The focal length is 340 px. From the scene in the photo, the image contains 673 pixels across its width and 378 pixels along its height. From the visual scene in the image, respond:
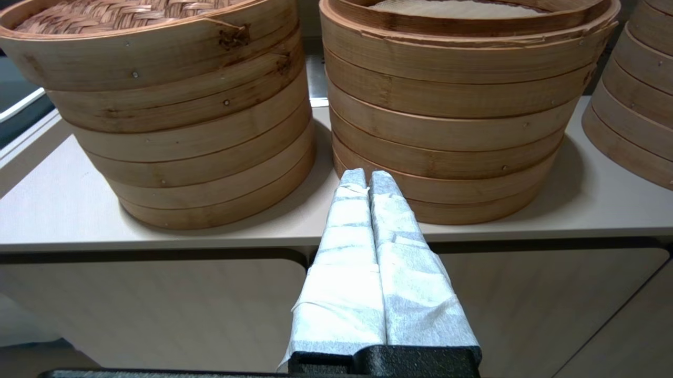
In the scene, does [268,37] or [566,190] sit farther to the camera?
[566,190]

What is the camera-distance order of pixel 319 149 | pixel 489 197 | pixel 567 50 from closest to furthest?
1. pixel 567 50
2. pixel 489 197
3. pixel 319 149

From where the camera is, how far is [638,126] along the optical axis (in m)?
0.375

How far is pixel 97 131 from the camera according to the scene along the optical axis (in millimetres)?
290

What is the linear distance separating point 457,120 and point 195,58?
20.7 centimetres

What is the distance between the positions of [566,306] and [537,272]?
9.6 cm

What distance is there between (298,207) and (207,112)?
136mm

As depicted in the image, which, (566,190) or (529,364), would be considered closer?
(566,190)

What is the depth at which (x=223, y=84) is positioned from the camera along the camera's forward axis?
0.278 metres

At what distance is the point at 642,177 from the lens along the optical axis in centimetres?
38.4

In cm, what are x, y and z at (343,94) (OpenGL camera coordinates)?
(0.6, 9.1, -31.8)

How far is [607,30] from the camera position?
256 mm

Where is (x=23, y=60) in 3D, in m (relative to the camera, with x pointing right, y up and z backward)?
(-0.232, 0.098, -0.253)

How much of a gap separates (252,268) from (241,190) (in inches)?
3.59

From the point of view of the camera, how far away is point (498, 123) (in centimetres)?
27.4

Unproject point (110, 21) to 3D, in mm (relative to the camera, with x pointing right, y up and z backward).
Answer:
(-174, 131, -261)

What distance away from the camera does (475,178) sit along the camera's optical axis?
30.9 cm

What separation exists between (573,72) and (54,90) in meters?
0.406

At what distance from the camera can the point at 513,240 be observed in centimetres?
35.9

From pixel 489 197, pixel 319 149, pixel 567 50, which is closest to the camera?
pixel 567 50

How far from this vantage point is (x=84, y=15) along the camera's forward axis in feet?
0.928

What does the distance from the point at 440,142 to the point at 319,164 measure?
169 mm

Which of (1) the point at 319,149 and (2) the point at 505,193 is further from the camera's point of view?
(1) the point at 319,149
